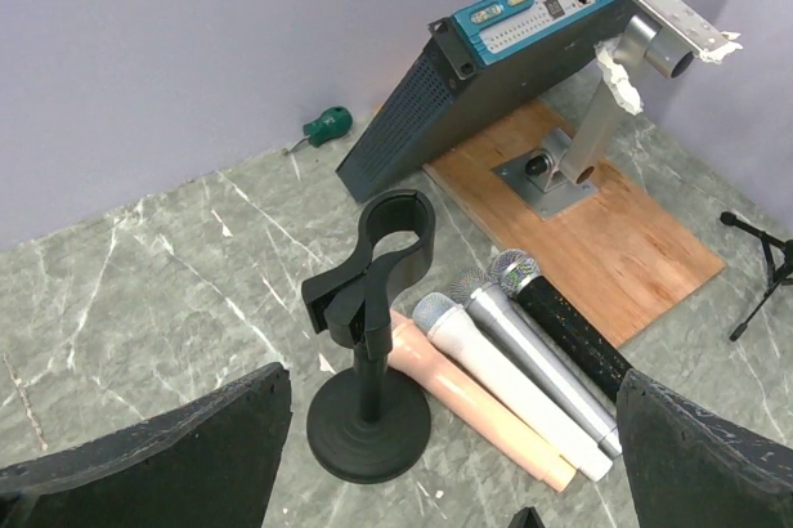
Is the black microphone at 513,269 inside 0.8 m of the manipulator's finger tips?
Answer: Yes
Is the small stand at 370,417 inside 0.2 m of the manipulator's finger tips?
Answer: No
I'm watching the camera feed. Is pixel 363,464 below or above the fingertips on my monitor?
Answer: Below
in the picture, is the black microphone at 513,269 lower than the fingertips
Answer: No
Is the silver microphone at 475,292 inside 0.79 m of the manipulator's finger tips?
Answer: Yes
